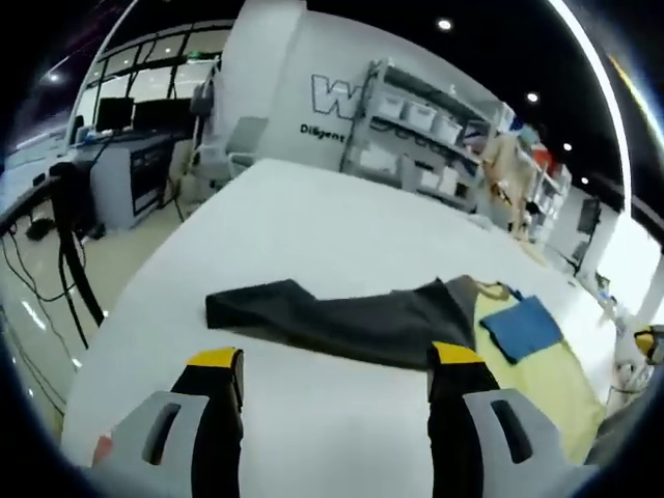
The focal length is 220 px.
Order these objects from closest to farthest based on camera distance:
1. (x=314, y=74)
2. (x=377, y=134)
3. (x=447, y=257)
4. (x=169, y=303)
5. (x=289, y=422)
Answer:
1. (x=289, y=422)
2. (x=169, y=303)
3. (x=447, y=257)
4. (x=314, y=74)
5. (x=377, y=134)

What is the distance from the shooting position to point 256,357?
0.146 m

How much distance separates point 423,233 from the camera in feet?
1.708

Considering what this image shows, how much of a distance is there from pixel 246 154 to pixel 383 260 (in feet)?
5.734

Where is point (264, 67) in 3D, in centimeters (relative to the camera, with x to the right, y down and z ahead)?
(-73.4, -181.7, 157.6)

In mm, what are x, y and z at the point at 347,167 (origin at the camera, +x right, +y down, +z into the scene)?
(115, -912, 2381)

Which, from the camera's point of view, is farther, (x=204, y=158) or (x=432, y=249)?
(x=204, y=158)

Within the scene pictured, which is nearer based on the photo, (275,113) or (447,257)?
(447,257)

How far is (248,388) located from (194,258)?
0.164 metres

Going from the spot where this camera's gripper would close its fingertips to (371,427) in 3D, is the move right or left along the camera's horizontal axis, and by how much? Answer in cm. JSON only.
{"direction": "right", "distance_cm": 2.7}

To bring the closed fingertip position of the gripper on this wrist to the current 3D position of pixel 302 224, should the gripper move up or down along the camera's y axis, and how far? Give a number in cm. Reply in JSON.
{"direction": "up", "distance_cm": 9.1}

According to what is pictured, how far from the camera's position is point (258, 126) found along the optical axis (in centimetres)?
163.3

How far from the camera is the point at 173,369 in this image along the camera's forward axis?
0.351ft

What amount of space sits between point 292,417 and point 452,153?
10.684 feet

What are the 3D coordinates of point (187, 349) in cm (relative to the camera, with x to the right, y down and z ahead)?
(-11.5, 7.7, 12.7)

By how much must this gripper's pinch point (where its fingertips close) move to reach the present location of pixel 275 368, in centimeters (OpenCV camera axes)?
(-4.3, 3.9, 1.8)

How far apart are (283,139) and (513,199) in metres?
2.331

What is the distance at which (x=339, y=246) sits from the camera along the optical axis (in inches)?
13.36

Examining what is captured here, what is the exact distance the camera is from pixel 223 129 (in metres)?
1.783

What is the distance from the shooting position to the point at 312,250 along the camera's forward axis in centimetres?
30.8

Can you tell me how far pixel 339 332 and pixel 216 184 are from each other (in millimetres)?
1963

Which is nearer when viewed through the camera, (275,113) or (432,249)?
(432,249)

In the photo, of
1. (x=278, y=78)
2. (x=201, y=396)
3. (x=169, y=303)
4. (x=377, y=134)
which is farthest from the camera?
(x=377, y=134)

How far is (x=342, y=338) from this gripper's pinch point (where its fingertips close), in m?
0.062

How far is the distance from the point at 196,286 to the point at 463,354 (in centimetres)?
22.4

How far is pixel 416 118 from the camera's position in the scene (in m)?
1.775

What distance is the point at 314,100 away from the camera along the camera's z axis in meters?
2.068
